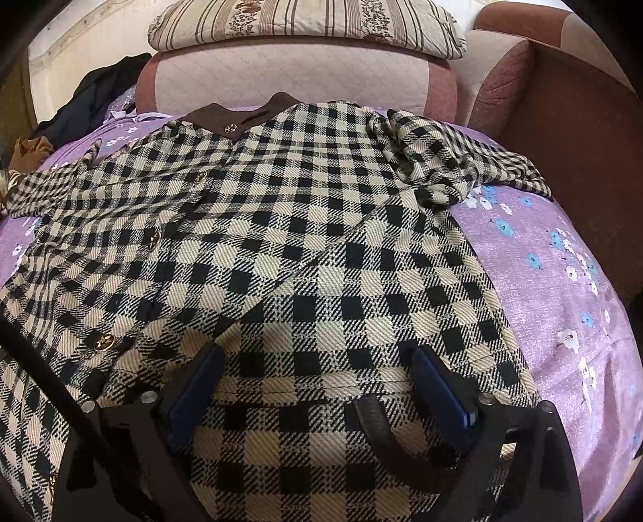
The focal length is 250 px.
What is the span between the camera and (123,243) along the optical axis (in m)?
0.14

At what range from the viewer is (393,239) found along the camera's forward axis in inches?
6.02

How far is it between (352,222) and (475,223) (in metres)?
0.12

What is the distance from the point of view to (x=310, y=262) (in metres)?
0.15

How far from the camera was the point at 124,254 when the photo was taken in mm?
140

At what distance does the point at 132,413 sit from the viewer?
0.183 ft

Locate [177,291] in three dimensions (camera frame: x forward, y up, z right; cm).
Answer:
(13.1, -0.9, -8.4)

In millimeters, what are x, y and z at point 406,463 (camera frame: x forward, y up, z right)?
(80, -81, 39)

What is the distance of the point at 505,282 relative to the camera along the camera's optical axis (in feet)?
0.49

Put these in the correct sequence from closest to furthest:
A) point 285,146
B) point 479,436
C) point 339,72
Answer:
point 479,436 → point 285,146 → point 339,72

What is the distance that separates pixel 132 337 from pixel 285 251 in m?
0.11

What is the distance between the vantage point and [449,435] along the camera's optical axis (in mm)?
65

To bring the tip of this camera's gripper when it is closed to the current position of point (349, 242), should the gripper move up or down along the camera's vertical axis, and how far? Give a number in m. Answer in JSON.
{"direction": "up", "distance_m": 0.058}

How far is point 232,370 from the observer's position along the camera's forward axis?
0.11 metres

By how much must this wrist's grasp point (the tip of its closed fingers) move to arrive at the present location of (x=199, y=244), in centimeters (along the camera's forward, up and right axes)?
(1.8, 5.7, -7.7)

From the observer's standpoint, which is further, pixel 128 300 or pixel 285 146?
pixel 285 146

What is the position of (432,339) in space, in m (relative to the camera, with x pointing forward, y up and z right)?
(0.120, -0.034, 0.062)

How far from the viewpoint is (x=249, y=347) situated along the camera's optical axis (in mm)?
117

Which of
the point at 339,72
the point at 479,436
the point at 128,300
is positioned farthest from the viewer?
the point at 339,72

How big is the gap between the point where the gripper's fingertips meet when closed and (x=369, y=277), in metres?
0.05

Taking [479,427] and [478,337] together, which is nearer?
[479,427]

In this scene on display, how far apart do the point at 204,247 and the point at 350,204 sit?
4.38 inches

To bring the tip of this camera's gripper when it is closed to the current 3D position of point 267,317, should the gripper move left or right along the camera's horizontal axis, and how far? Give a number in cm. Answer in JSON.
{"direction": "left", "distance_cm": 2.7}

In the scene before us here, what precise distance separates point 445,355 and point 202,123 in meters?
0.34

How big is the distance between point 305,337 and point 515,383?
0.12 m

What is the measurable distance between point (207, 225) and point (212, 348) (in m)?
0.10

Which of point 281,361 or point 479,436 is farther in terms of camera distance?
point 281,361
